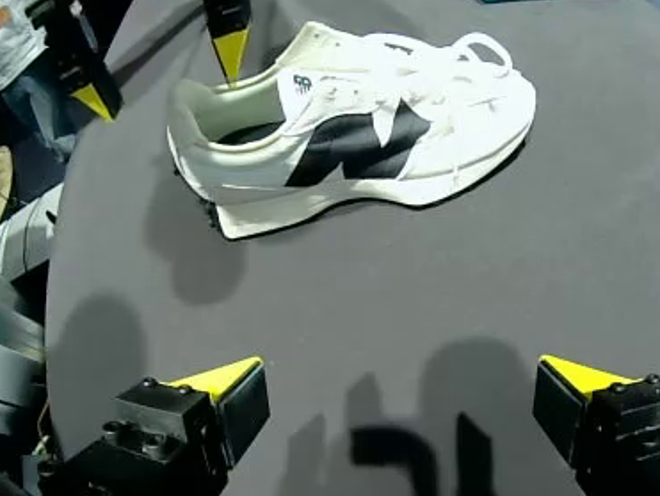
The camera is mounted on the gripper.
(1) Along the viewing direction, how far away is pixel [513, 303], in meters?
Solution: 0.235 meters
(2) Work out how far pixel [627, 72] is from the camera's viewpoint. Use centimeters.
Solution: 30.9 centimeters
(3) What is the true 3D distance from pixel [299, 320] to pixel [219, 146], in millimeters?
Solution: 130 millimeters
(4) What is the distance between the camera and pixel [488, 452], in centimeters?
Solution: 19.6 centimeters
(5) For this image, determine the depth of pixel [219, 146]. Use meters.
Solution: 0.230 meters
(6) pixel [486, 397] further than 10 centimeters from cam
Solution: yes
